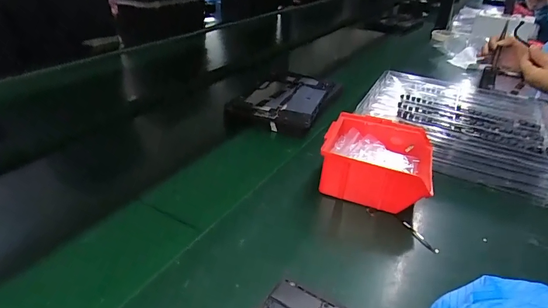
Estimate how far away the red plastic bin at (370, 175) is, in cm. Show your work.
Edge pixels: (322, 163), (432, 163)
Real size ≈ 14.8 cm
Apparent size = 432 − 322 = 110 px
Focal length ≈ 350 px
Depth = focal length × real size ÷ apparent size = 350 × 14.8 ÷ 110 = 47.1 cm
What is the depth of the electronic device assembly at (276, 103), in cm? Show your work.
Edge pixels: (225, 114), (340, 86)
Real size ≈ 23.3 cm
Apparent size = √((340 − 225)² + (114 − 86)²) = 118 px
Depth = focal length × real size ÷ apparent size = 350 × 23.3 ÷ 118 = 69.1 cm
